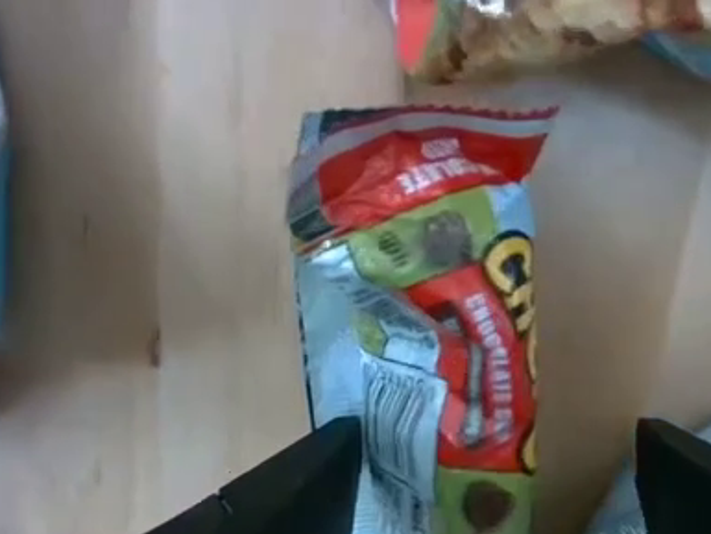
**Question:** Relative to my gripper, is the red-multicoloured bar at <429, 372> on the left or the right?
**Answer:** Left

